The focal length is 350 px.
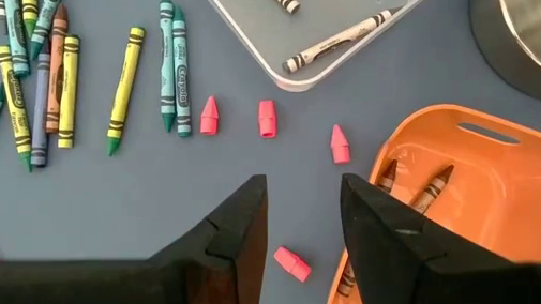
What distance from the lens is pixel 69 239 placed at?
24.1cm

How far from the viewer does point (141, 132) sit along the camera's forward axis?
0.241 meters

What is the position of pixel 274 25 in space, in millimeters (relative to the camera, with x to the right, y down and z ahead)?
(3, -88, 237)

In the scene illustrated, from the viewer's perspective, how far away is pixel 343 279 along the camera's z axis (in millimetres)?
226

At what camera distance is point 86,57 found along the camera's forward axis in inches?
9.61

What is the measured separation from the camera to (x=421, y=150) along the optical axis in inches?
8.92

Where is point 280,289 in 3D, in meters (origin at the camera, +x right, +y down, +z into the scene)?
(0.006, 0.090, 0.233)

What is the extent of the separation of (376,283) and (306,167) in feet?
0.509

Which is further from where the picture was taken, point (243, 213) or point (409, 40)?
point (409, 40)

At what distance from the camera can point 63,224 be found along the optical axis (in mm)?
242

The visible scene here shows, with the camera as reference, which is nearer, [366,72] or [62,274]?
[62,274]

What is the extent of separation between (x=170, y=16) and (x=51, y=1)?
86 mm

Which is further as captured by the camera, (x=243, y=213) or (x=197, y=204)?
(x=197, y=204)

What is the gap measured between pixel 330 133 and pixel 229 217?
168mm

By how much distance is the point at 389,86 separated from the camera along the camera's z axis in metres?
0.233

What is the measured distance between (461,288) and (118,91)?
0.768 ft

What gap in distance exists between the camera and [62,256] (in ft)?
0.792

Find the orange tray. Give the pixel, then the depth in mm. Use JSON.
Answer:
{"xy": [487, 190], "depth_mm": 224}
